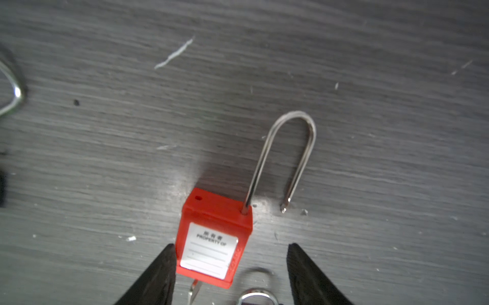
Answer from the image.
If this photo were mirrored by mistake, on which side of the shackle at pixel (294, 115) would the red padlock at pixel (216, 221) appear, right or left?

Right

Numbering them 1 and 2 from the right in this photo, which gets number 1, the red padlock at pixel (216, 221) or the shackle at pixel (294, 115)?

The shackle

